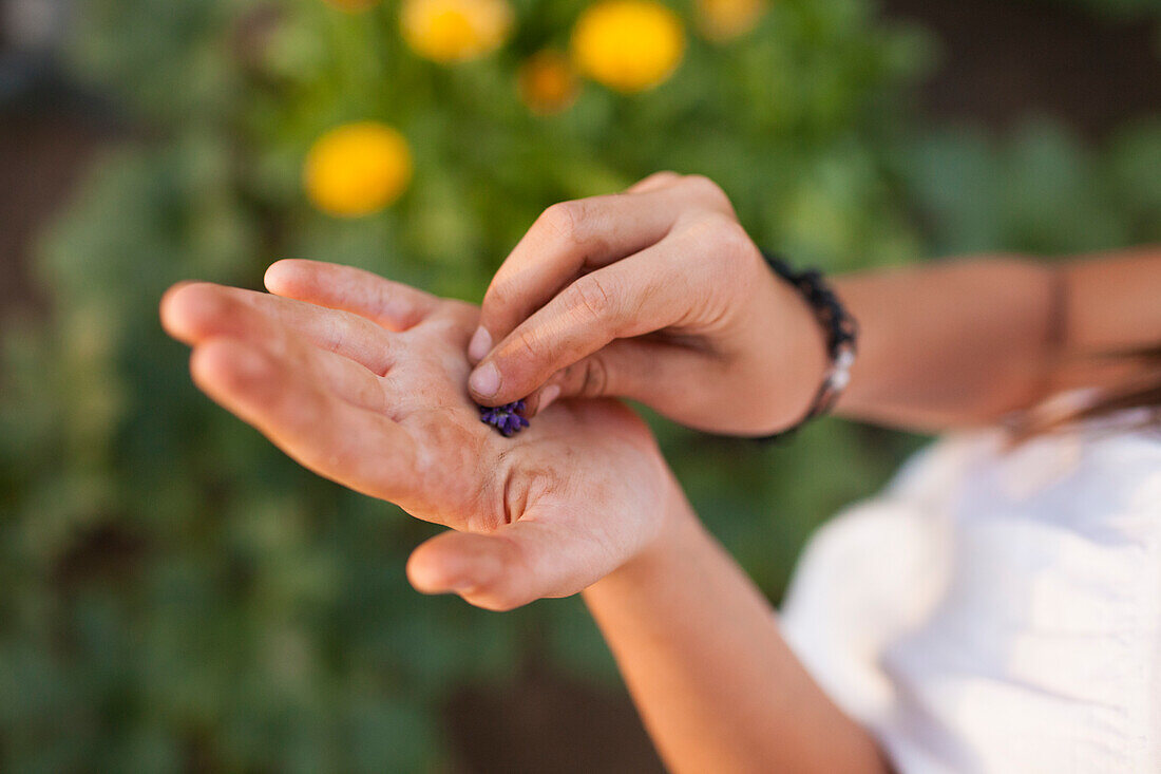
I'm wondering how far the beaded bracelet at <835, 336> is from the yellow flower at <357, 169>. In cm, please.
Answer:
25.6 cm
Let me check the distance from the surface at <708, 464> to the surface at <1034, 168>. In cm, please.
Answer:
30.9 cm
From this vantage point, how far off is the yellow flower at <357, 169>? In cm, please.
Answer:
46.3 cm
